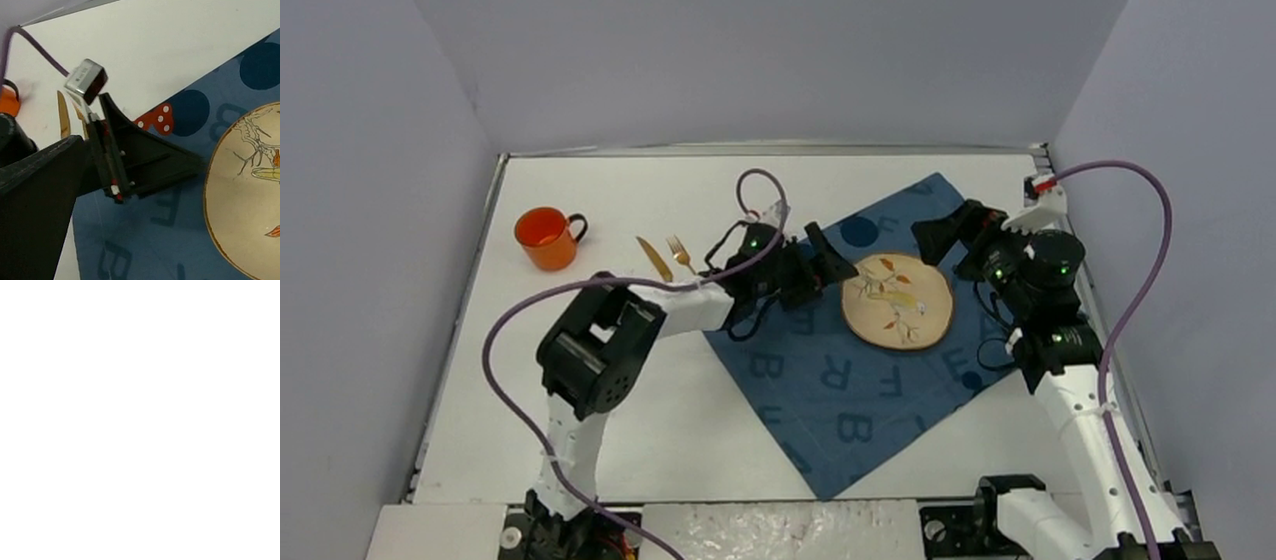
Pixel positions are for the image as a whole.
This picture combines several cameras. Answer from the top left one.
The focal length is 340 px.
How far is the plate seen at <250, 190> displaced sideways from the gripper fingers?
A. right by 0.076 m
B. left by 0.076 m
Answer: A
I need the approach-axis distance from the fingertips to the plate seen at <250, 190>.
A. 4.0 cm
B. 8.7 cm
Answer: B
